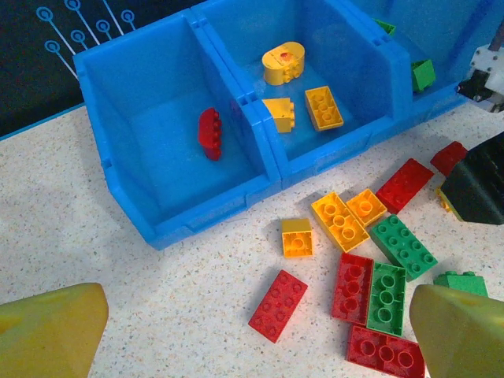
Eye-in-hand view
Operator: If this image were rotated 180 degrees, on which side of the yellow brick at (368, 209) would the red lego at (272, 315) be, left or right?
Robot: Right.
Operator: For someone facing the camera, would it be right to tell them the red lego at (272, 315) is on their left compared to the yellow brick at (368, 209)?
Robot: No.
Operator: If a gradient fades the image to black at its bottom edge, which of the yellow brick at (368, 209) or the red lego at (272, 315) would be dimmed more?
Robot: The red lego.
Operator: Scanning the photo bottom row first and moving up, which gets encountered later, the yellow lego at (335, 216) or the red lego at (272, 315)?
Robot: The yellow lego.
